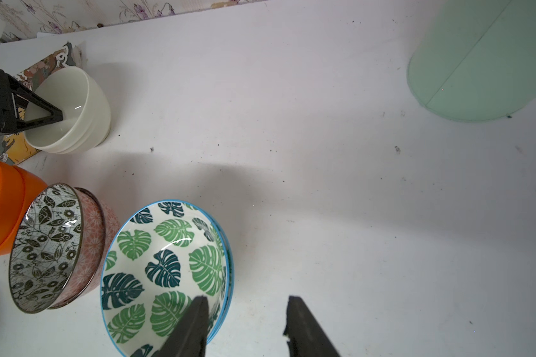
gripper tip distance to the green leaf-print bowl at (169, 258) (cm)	15.4
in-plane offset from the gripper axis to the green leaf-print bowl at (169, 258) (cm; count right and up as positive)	-7.9, -7.7
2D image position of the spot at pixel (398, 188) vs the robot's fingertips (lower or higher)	higher
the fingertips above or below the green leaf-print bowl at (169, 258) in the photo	below
